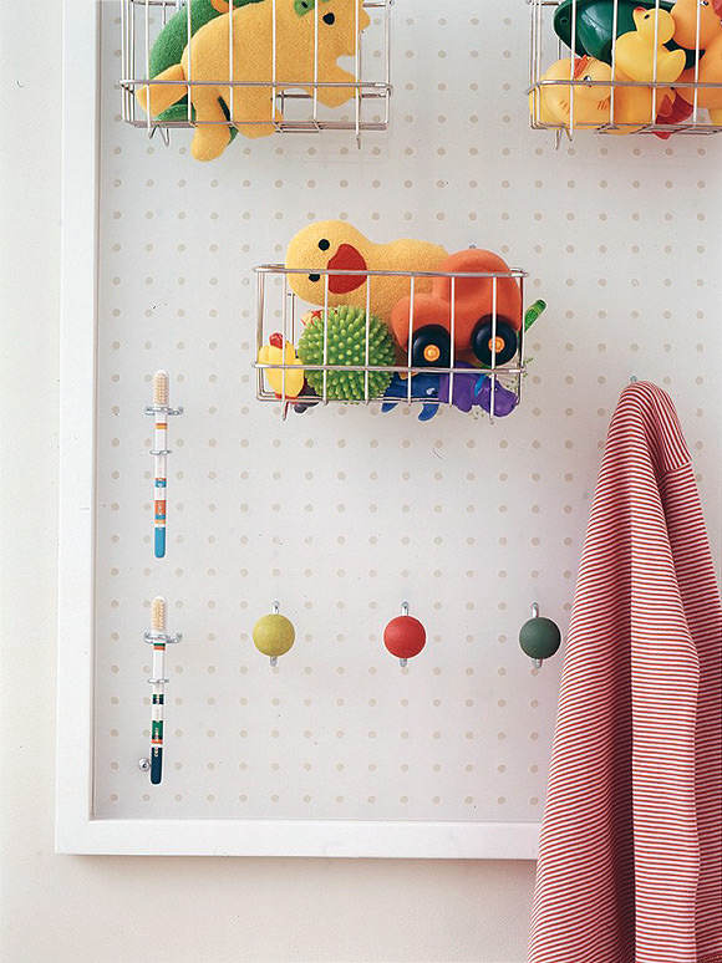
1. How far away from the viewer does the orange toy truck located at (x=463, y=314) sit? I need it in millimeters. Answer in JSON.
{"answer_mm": 1185}
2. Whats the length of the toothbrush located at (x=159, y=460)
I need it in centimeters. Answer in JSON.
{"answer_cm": 15.0}
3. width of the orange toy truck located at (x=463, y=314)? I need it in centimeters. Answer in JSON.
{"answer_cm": 9.9}
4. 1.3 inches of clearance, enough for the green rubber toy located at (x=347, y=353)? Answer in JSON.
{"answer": false}
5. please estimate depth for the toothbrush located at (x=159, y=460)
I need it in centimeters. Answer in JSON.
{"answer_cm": 127.0}
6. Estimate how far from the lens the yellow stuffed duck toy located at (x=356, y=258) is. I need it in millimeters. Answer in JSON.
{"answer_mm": 1192}
